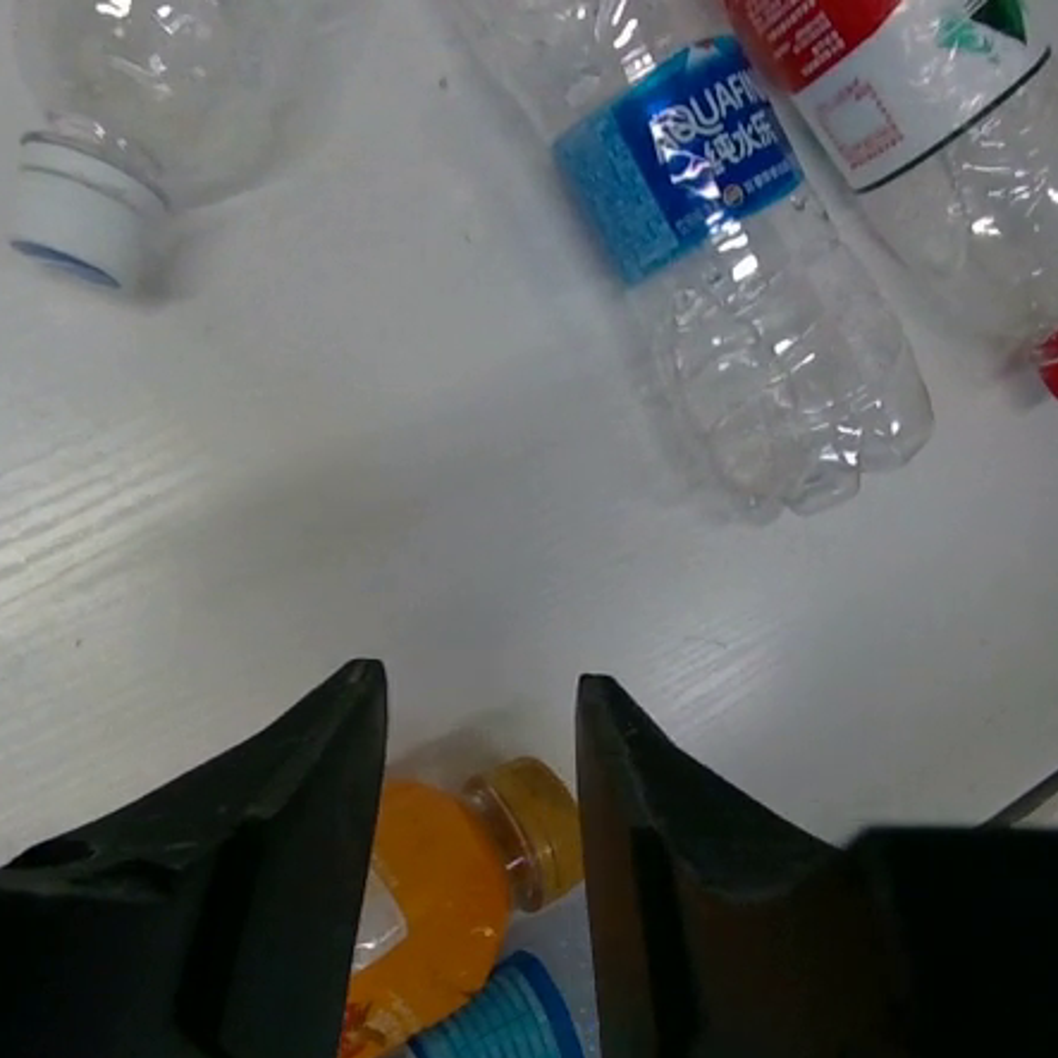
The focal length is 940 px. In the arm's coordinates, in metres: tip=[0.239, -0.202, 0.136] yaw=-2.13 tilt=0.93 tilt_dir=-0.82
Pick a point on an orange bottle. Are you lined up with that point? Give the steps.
Orange bottle: pixel (462, 858)
Spot straight below the gripper: (354, 640)
Offset right in the image ≈ 0.021 m
Offset up in the image ≈ -0.052 m
Image right, in the arm's axes = (cos(yaw), sin(yaw)) = (cos(-2.13), sin(-2.13)) = (-0.531, -0.848)
Image up, in the arm's axes = (-sin(yaw), cos(yaw)) = (0.848, -0.531)
Move = offset right × image right + offset up × image up = 0.021 × (-0.531, -0.848) + (-0.052) × (0.848, -0.531) = (-0.055, 0.010) m
Target = tip + move = (0.239, -0.202) + (-0.055, 0.010) = (0.184, -0.192) m
Distance to move = √((-0.055)² + 0.010²) = 0.056 m
Lined up (within 0.02 m)? 0.056 ≥ 0.02, so no
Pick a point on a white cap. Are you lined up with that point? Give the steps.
White cap: pixel (91, 220)
Spot straight below the gripper: (354, 640)
Offset right in the image ≈ -0.065 m
Offset up in the image ≈ 0.095 m
Image right, in the arm's axes = (cos(yaw), sin(yaw)) = (cos(-2.13), sin(-2.13)) = (-0.531, -0.848)
Image up, in the arm's axes = (-sin(yaw), cos(yaw)) = (0.848, -0.531)
Move = offset right × image right + offset up × image up = -0.065 × (-0.531, -0.848) + 0.095 × (0.848, -0.531) = (0.115, 0.005) m
Target = tip + move = (0.239, -0.202) + (0.115, 0.005) = (0.354, -0.197) m
Distance to move = √(0.115² + 0.005²) = 0.115 m
Lined up (within 0.02 m)? 0.115 ≥ 0.02, so no
